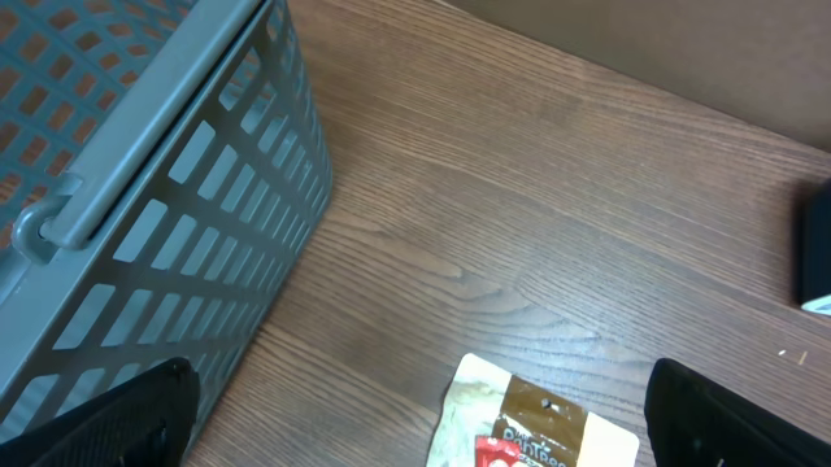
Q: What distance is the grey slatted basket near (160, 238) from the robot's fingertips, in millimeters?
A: 136 millimetres
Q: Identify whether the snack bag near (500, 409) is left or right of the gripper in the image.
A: right
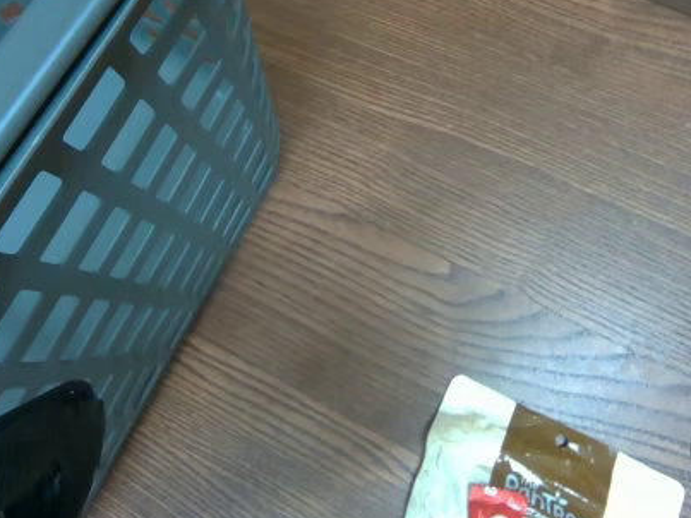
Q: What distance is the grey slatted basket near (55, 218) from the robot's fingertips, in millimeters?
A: 137 millimetres
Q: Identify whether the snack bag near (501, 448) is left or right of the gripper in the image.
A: right
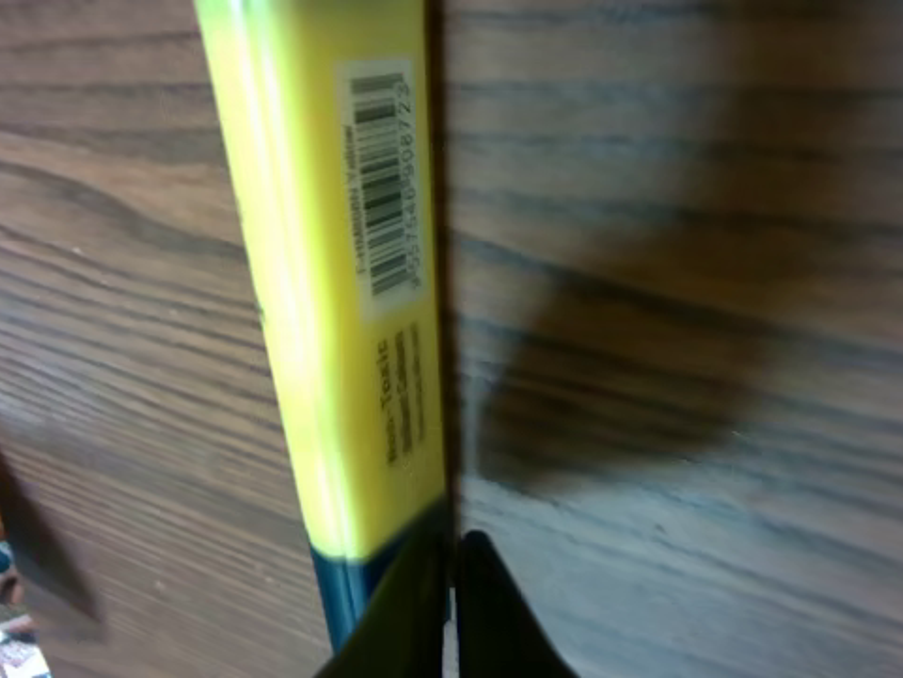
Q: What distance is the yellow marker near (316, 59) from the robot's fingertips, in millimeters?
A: 72 millimetres
